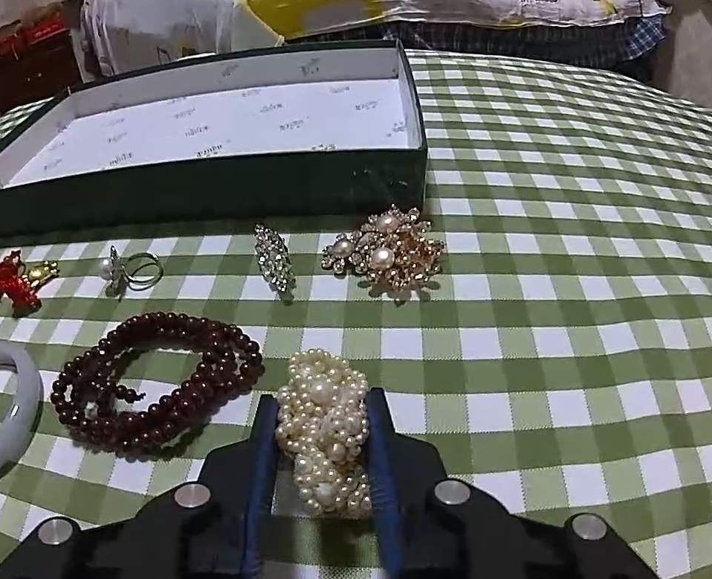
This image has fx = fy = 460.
camera distance difference the crystal brooch at x=275, y=257 vs the point at x=169, y=379 ... 0.039 m.
camera range to the gold pearl brooch at x=385, y=252 ... 0.180 m.
camera-to-checked counter at x=593, y=263 distance ... 0.189 m.
depth at the green box at x=184, y=200 ... 0.215 m.
the point at x=109, y=146 z distance from camera ... 0.309 m.
distance camera to the point at x=429, y=339 ... 0.163 m.
true distance the crystal brooch at x=275, y=257 to the gold pearl brooch at x=385, y=252 ... 0.048 m.
straight-line distance the green box at x=184, y=200 to the checked counter at x=593, y=263 ... 0.199 m.
